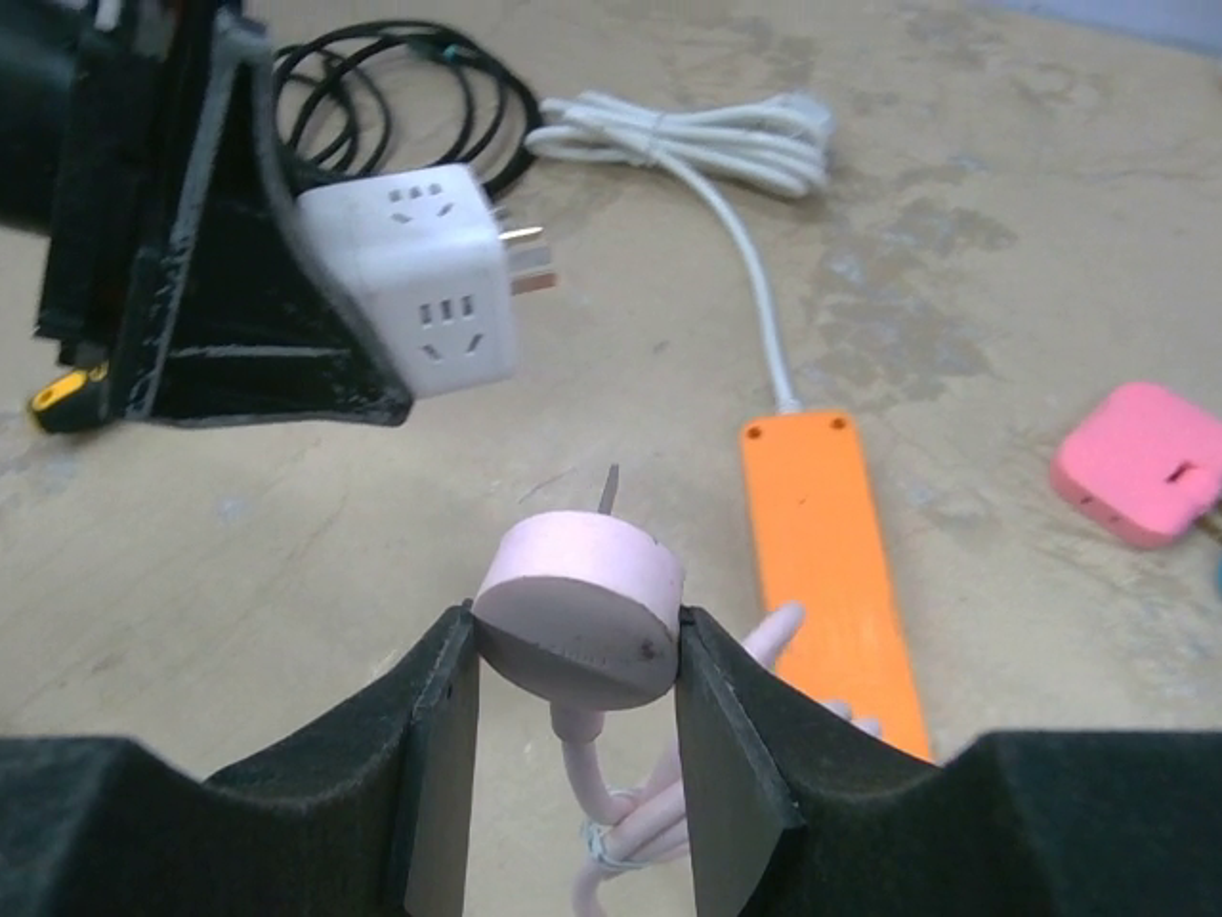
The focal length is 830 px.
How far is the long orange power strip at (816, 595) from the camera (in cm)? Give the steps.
Actual size ~ 4.8 cm
Endpoints: (768, 606), (890, 579)
Size in the image = sqrt((890 - 768)**2 + (606 - 579)**2) = 125 px
Distance from the camera = focal length * actual size / size in the image = 830 * 4.8 / 125 = 31.9 cm
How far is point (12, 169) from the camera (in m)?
0.184
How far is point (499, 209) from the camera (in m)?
0.486
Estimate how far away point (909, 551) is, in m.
0.356
